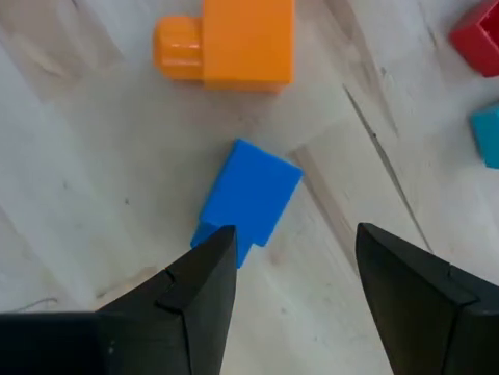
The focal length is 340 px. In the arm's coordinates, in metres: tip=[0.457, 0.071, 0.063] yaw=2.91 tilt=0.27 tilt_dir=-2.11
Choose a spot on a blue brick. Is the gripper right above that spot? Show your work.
Blue brick: pixel (248, 198)
Going straight down, the gripper lands at: (289, 218)
Gap right in the image ≈ -0.018 m
Gap up in the image ≈ 0.009 m
Image right, in the arm's axes = (cos(yaw), sin(yaw)) = (cos(2.91), sin(2.91)) = (-0.973, 0.230)
Image up, in the arm's axes = (-sin(yaw), cos(yaw)) = (-0.230, -0.973)
Move = gap right × image right + gap up × image up = -0.018 × (-0.973, 0.230) + 0.009 × (-0.230, -0.973) = (0.015, -0.013) m
Goal = tip + move = (0.457, 0.071) + (0.015, -0.013) = (0.472, 0.058) m
Distance to move = √(0.015² + (-0.013)²) = 0.01985 m
Lined up (within 0.02 m)? 0.01985 < 0.02, so yes
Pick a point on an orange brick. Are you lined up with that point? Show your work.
Orange brick: pixel (234, 42)
Going straight down, the gripper lands at: (289, 218)
Gap right in the image ≈ -0.023 m
Gap up in the image ≈ 0.073 m
Image right, in the arm's axes = (cos(yaw), sin(yaw)) = (cos(2.91), sin(2.91)) = (-0.973, 0.230)
Image up, in the arm's axes = (-sin(yaw), cos(yaw)) = (-0.230, -0.973)
Move = gap right × image right + gap up × image up = -0.023 × (-0.973, 0.230) + 0.073 × (-0.230, -0.973) = (0.006, -0.076) m
Goal = tip + move = (0.457, 0.071) + (0.006, -0.076) = (0.463, -0.005) m
Distance to move = √(0.006² + (-0.076)²) = 0.076 m
Lined up (within 0.02 m)? 0.076 ≥ 0.02, so no
